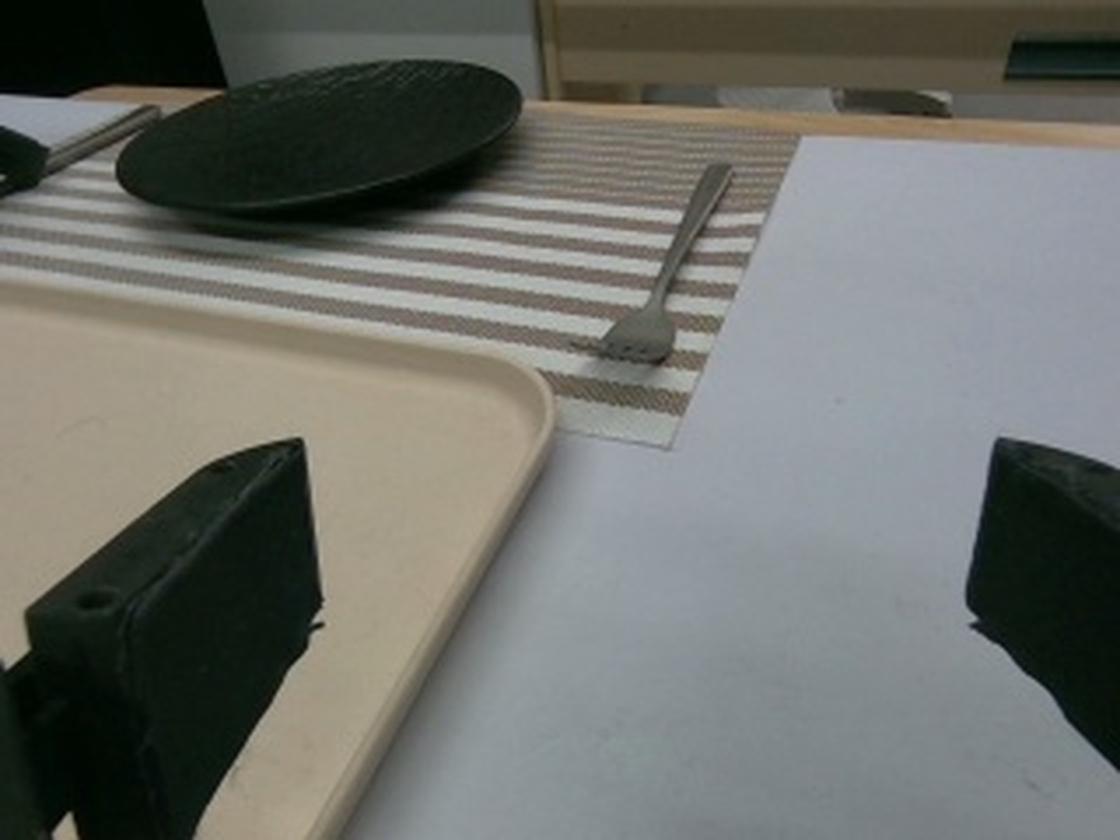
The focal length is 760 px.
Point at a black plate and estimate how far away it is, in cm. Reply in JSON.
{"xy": [313, 138], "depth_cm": 41.6}
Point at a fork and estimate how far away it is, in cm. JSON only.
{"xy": [638, 341], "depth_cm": 26.1}
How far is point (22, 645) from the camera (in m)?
0.181
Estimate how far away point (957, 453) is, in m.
0.211
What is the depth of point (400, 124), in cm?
41.4
